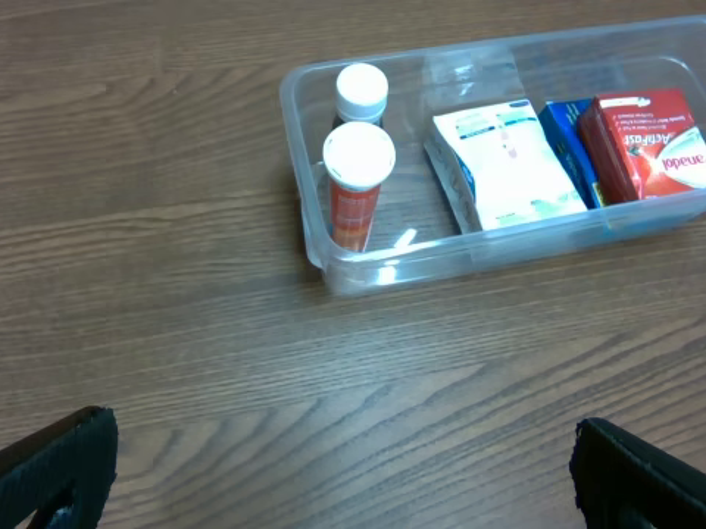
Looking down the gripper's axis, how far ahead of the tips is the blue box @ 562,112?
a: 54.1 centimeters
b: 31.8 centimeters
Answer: b
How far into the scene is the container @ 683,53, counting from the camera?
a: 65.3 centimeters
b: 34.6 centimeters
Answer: b
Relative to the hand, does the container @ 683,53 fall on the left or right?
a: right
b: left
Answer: a
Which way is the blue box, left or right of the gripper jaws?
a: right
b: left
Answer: a
